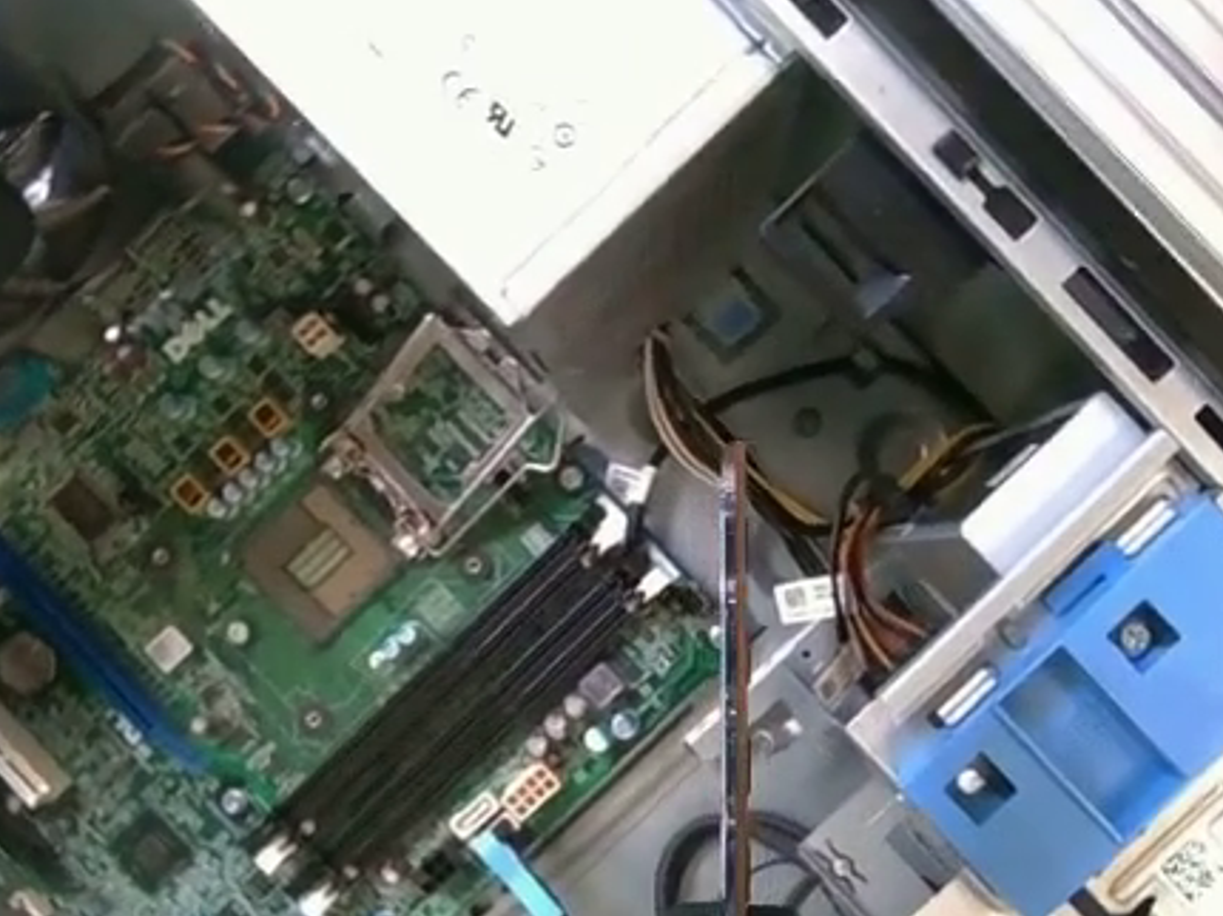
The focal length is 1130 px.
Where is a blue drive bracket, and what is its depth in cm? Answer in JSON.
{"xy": [1159, 652], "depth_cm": 21.8}
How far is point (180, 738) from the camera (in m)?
0.377
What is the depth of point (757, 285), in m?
0.379
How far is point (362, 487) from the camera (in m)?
0.372
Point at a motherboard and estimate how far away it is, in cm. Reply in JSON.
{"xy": [274, 624], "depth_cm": 37.6}
